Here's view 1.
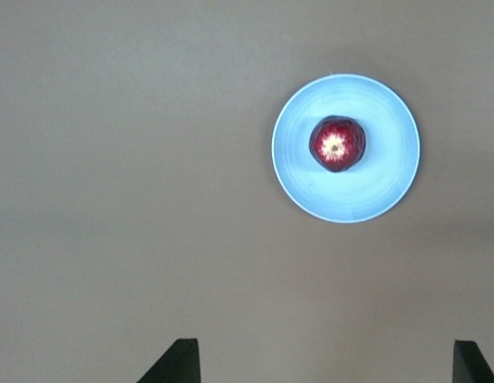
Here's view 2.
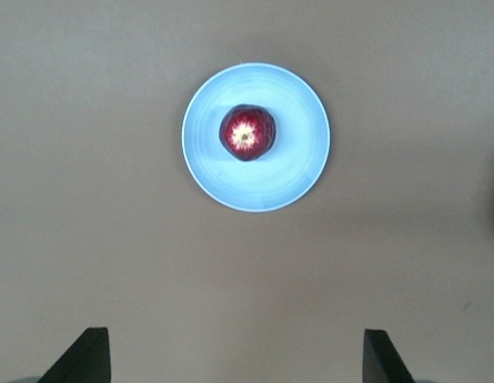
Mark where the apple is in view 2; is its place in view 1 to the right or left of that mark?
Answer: right
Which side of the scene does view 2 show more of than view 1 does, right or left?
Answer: right
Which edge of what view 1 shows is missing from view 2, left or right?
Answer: left
